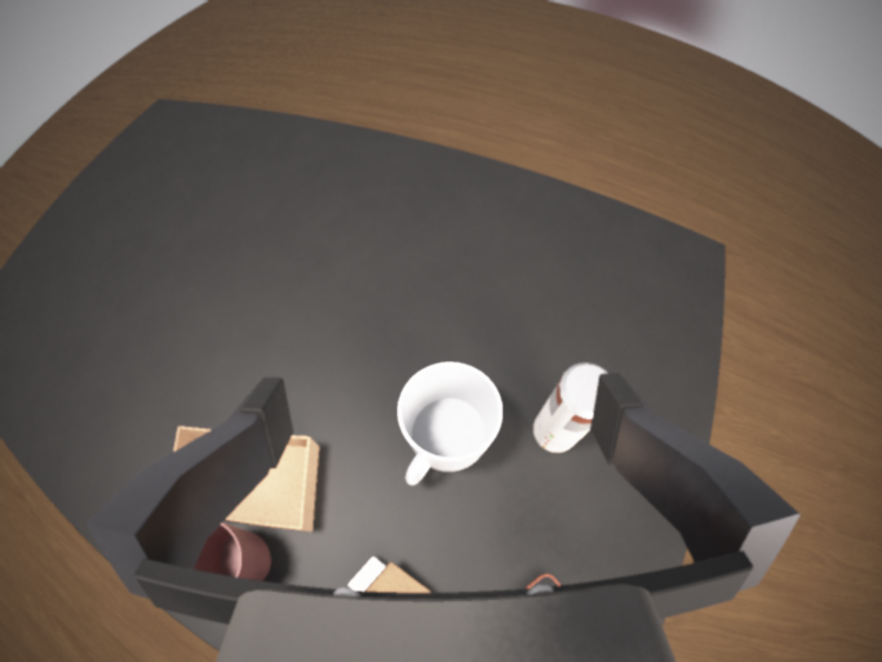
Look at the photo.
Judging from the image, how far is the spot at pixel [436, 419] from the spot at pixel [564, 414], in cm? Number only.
16
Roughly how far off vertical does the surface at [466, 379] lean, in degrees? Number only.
4
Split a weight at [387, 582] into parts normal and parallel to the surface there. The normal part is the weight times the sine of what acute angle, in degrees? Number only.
74
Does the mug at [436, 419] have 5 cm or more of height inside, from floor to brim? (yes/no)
yes
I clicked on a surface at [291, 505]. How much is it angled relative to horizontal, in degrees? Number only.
0
